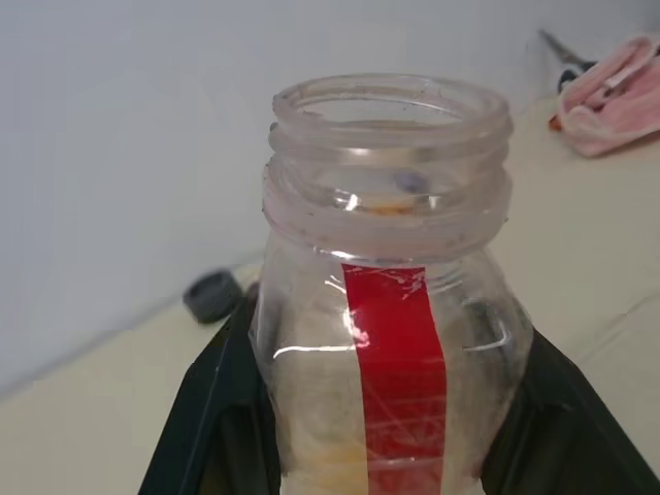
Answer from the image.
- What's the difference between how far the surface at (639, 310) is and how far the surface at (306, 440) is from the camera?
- 18.4 centimetres.
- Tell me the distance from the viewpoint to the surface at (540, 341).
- 7.3 centimetres.
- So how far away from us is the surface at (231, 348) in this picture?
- 7.0 centimetres.
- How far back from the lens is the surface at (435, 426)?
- 6.2 centimetres.
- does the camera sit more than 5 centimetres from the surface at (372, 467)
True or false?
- True.
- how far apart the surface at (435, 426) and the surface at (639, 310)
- 25.6 centimetres.
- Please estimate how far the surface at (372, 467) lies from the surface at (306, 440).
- 1.1 centimetres.
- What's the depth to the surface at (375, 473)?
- 6.5 centimetres.
